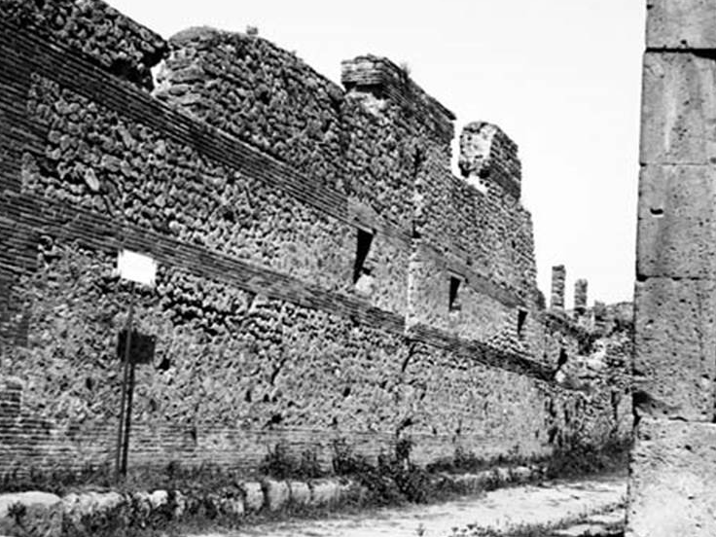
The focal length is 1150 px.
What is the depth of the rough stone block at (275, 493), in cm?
1092.2
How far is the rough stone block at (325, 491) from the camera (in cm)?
1182.0
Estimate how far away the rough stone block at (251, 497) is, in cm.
1053.1
